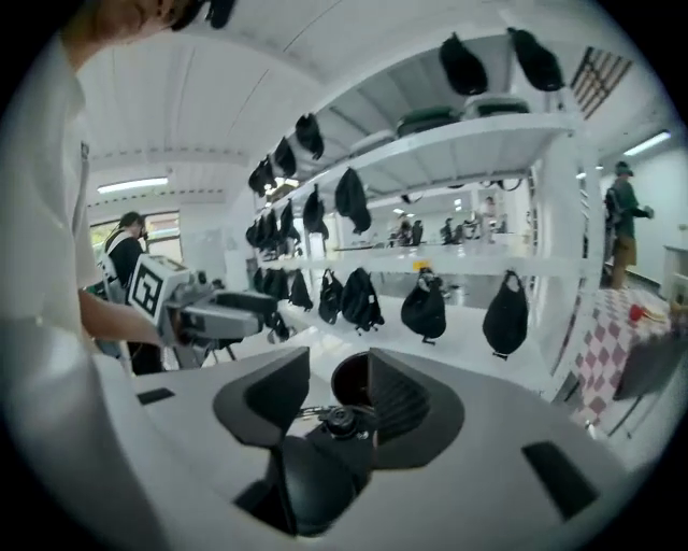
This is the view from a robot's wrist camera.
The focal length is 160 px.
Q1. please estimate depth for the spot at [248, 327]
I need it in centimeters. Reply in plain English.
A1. The spot at [248, 327] sits 15.3cm from the camera.

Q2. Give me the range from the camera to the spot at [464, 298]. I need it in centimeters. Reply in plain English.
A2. In this image, the depth of the spot at [464, 298] is roughly 181.3cm.

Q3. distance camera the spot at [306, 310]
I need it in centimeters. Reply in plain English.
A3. In camera coordinates, the spot at [306, 310] has a depth of 101.9cm.

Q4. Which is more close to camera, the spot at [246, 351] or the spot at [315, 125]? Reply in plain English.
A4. When the spot at [246, 351] and the spot at [315, 125] are compared by distance to the camera, the closer is the spot at [315, 125].

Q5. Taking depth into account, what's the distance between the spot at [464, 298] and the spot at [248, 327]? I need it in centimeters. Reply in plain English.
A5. The vector from the spot at [464, 298] to the spot at [248, 327] has a length of 241.0cm.

